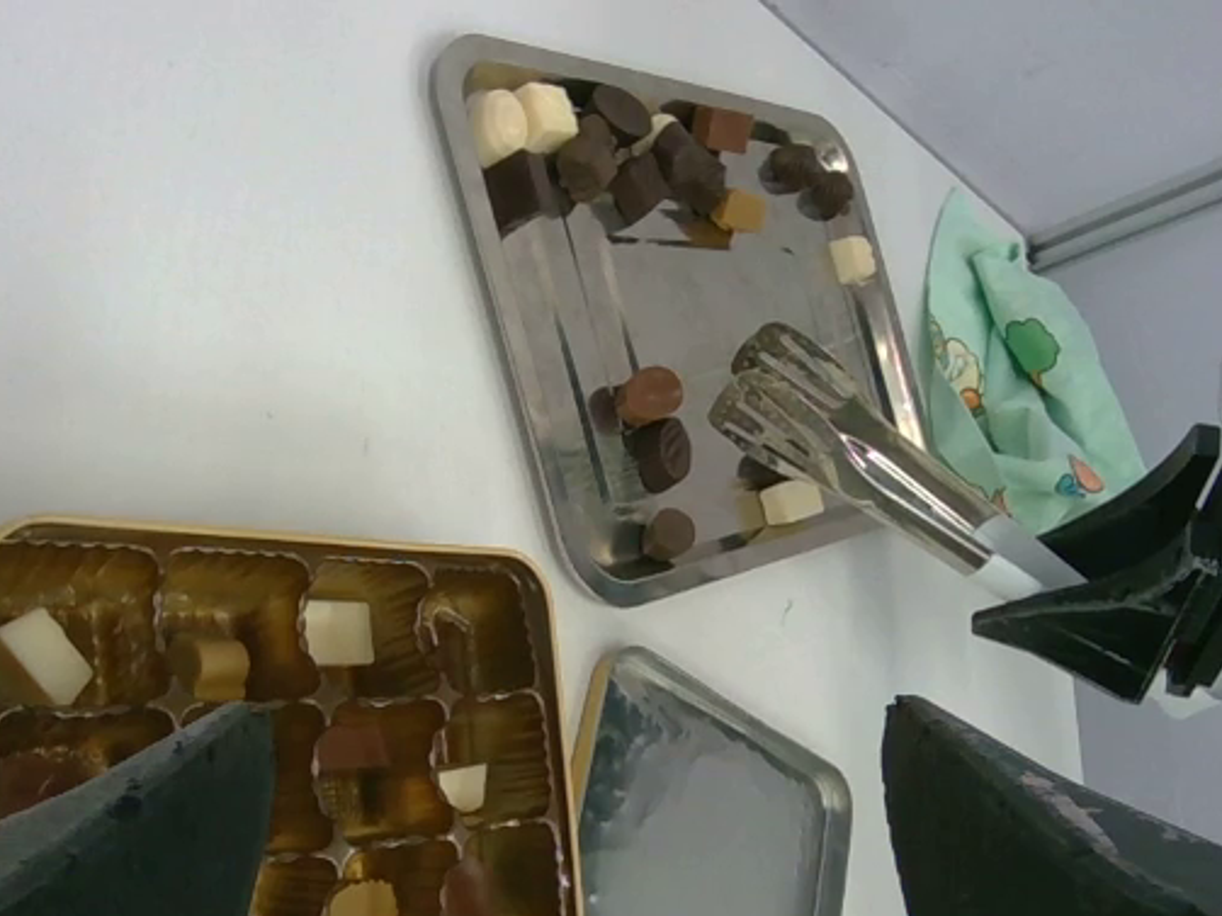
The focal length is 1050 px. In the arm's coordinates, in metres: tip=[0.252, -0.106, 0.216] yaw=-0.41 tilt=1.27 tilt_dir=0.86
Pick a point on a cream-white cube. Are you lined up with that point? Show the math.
Cream-white cube: pixel (30, 642)
Going straight down, the gripper lands at: (78, 797)
Gap right in the picture ≈ -0.026 m
Gap up in the picture ≈ 0.035 m
Picture right, in the arm's axes = (cos(yaw), sin(yaw)) = (cos(-0.41), sin(-0.41)) = (0.917, -0.399)
Picture up, in the arm's axes = (-sin(yaw), cos(yaw)) = (0.399, 0.917)
Move = gap right * picture right + gap up * picture up = -0.026 * (0.917, -0.399) + 0.035 * (0.399, 0.917) = (-0.010, 0.042) m
Target = tip + move = (0.252, -0.106) + (-0.010, 0.042) = (0.242, -0.064) m
Length of the move = sqrt((-0.010)^2 + 0.042^2) = 0.043 m
Lined up (within 0.02 m)? 0.043 >= 0.02, so no
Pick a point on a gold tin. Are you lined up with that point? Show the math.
Gold tin: pixel (137, 581)
Going straight down, the gripper lands at: (78, 797)
Gap right in the picture ≈ -0.002 m
Gap up in the picture ≈ 0.056 m
Picture right, in the arm's axes = (cos(yaw), sin(yaw)) = (cos(-0.41), sin(-0.41)) = (0.917, -0.399)
Picture up, in the arm's axes = (-sin(yaw), cos(yaw)) = (0.399, 0.917)
Move = gap right * picture right + gap up * picture up = -0.002 * (0.917, -0.399) + 0.056 * (0.399, 0.917) = (0.021, 0.052) m
Target = tip + move = (0.252, -0.106) + (0.021, 0.052) = (0.273, -0.054) m
Length of the move = sqrt(0.021^2 + 0.052^2) = 0.056 m
Lined up (within 0.02 m)? 0.056 >= 0.02, so no
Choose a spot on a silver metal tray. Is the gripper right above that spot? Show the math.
Silver metal tray: pixel (717, 807)
Going straight down, the gripper lands at: (78, 797)
Gap right in the picture ≈ 0.280 m
Gap up in the picture ≈ 0.006 m
Picture right, in the arm's axes = (cos(yaw), sin(yaw)) = (cos(-0.41), sin(-0.41)) = (0.917, -0.399)
Picture up, in the arm's axes = (-sin(yaw), cos(yaw)) = (0.399, 0.917)
Move = gap right * picture right + gap up * picture up = 0.280 * (0.917, -0.399) + 0.006 * (0.399, 0.917) = (0.259, -0.106) m
Target = tip + move = (0.252, -0.106) + (0.259, -0.106) = (0.511, -0.212) m
Length of the move = sqrt(0.259^2 + (-0.106)^2) = 0.280 m
Lined up (within 0.02 m)? 0.280 >= 0.02, so no
